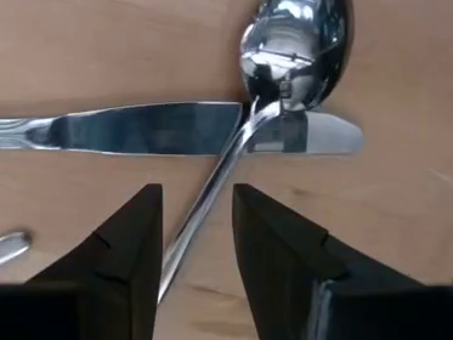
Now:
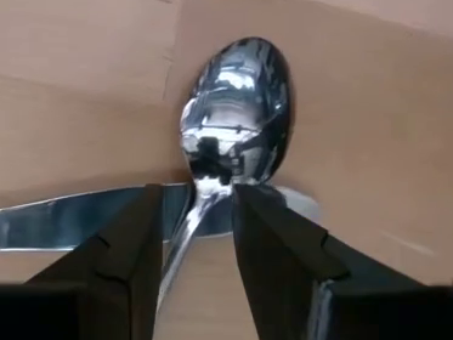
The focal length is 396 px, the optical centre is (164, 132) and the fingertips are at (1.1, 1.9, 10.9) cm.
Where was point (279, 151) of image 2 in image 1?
[331, 82]
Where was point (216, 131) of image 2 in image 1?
[272, 57]
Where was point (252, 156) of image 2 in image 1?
[303, 83]
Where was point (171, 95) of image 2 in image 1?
[233, 17]
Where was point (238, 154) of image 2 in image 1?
[291, 80]
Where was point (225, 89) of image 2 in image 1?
[284, 17]
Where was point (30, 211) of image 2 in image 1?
[96, 119]
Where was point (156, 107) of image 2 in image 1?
[216, 28]
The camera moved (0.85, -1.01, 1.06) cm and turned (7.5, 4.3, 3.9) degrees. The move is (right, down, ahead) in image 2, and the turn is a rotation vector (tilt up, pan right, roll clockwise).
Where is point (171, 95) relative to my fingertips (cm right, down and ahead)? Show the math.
In image 1: (233, 17)
Lens distortion: small
With the camera's turn undone = (233, 17) rotated by (-7.5, -4.3, -3.9) degrees = (195, 69)
Disparity in y = 69 - 95 = -26 px
Pixels from centre = 69 - 132 = -63 px
Depth = (focal length · move down - pixels from centre · move ahead) / disparity = (396 · (-1.01) - (-63) · 1.06) / (-26) = (-399.96 - (-66.78)) / (-26) = -333.18 / (-26) = 12.8 cm
Right of the camera = (x - centre x) · depth / focal length = (171 - 164) · 12.8 / 396 = 0.2 cm
Down from the camera = (y - centre y) · depth / focal length = (95 - 132) · 12.8 / 396 = -1.2 cm
From the fingertips = (right, down, depth) - fingertips = (0.2, -1.2, 12.8) - (1.1, 1.9, 10.9) = (-0.9, -3.1, 1.9) cm
Is that point where the fingertips would close? no
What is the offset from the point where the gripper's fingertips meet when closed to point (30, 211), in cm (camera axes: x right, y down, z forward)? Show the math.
In image 1: (96, 119)
Lens distortion: small
With the camera's turn undone = (96, 119) rotated by (-7.5, -4.3, -3.9) degrees = (66, 177)
Disparity in x = 66 - 30 = 36 px
Pixels from centre = 66 - 164 = -98 px
Depth = (focal length · move right - pixels from centre · move ahead) / disparity = (396 · 0.85 - (-98) · 1.06) / 36 = (336.6 - (-103.88)) / 36 = 440.48 / 36 = 12.2 cm
Right of the camera = (x - centre x) · depth / focal length = (30 - 164) · 12.2 / 396 = -4.1 cm
Down from the camera = (y - centre y) · depth / focal length = (211 - 132) · 12.2 / 396 = 2.4 cm
From the fingertips = (right, down, depth) - fingertips = (-4.1, 2.4, 12.2) - (1.1, 1.9, 10.9) = (-5.2, 0.5, 1.3) cm
Is that point where the fingertips would close? no
